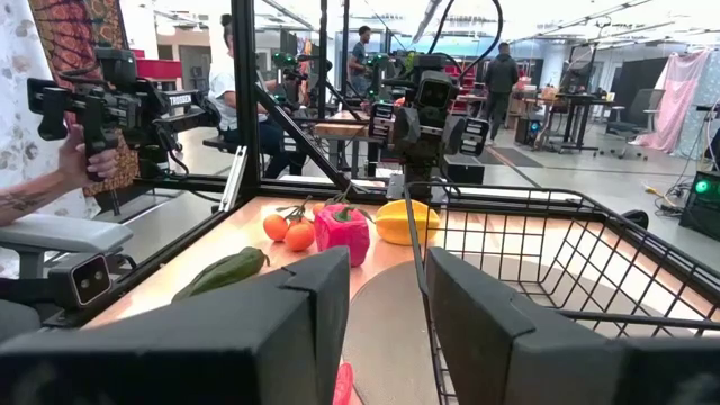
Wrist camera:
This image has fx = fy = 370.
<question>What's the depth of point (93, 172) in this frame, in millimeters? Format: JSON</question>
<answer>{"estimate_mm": 581}</answer>
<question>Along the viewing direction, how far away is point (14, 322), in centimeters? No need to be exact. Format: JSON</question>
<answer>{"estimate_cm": 52}</answer>
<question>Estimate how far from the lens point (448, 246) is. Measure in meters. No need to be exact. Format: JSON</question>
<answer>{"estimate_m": 0.59}</answer>
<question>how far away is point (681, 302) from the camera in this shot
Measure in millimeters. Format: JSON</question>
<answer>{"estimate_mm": 448}</answer>
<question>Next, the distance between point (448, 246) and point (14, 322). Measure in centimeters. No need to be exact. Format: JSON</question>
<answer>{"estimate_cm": 66}</answer>
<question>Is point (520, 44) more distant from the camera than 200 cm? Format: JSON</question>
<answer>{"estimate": true}</answer>
